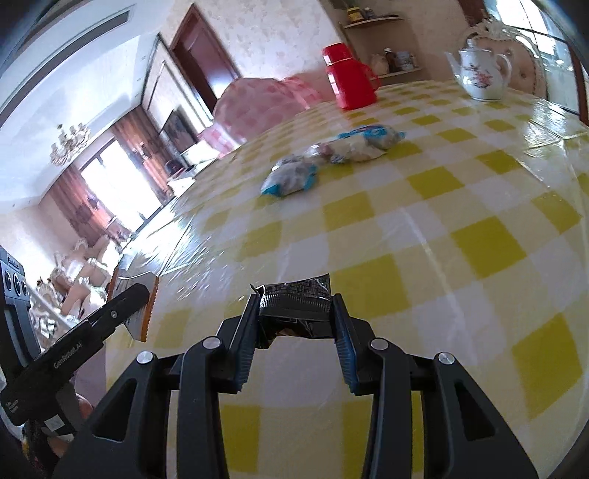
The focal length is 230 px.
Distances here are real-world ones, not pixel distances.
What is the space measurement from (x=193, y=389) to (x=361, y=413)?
104 millimetres

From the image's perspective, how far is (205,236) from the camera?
37.0 cm

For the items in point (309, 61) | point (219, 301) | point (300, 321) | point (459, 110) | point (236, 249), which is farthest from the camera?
point (309, 61)

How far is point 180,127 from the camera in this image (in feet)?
9.697

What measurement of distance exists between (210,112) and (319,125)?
2297 millimetres

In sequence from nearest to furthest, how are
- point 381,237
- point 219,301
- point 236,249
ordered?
point 381,237 → point 219,301 → point 236,249

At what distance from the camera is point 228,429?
12.1 cm

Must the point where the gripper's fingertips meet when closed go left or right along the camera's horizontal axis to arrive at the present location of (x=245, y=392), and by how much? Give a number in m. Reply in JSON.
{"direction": "left", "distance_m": 0.039}

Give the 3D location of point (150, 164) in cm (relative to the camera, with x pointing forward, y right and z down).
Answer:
(414.6, -330.1, -181.3)

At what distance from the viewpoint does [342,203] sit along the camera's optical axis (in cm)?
26.5

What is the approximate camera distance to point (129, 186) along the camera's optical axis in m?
3.944

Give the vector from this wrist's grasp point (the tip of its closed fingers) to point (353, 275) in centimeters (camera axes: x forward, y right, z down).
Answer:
(5.4, 4.7, -1.1)

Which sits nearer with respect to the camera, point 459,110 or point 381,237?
point 381,237

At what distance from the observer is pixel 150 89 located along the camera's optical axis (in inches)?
105.27

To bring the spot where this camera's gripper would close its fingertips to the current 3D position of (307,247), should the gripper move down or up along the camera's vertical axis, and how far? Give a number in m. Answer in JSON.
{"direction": "up", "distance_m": 0.034}

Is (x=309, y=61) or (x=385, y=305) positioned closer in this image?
(x=385, y=305)

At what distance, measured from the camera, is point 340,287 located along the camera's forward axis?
0.592 ft

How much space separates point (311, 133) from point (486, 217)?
513 mm

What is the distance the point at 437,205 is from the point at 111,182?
557.3cm

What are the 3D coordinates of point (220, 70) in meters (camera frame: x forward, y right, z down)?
(1.669, -0.751, -1.730)

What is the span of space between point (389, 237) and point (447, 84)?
32.37 inches

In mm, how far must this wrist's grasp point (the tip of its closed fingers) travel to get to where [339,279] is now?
68

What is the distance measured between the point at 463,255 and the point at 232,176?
22.09 inches

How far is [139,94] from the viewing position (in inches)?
117.11

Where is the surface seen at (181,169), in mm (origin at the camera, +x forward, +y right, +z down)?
(4244, -2464, -1624)

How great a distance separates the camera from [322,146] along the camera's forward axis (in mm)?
355
